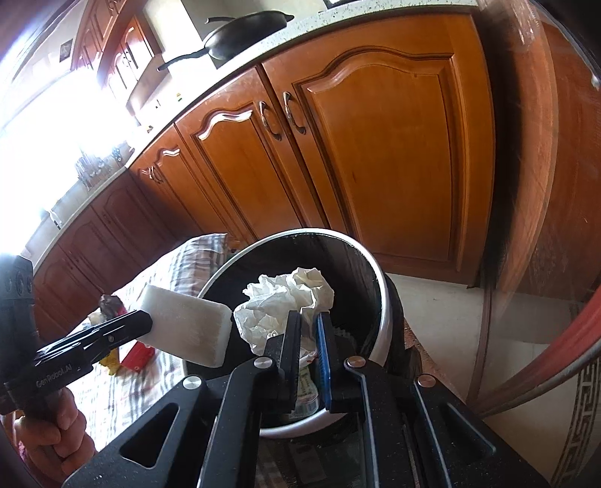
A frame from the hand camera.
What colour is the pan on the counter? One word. Black
Of the crumpled white tissue @ 286,300 and the foam block @ 188,330, which has the smaller depth? the crumpled white tissue
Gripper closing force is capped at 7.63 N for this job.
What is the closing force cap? 7.63 N
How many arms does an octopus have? Eight arms
Check which of point 239,211 and point 118,163 is farther from the camera. point 118,163
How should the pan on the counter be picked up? Grip it firmly by its long handle and keep it level.
For this image, determine the depth of point 169,320. 15 cm
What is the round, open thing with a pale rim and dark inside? It looks like a waste bin.
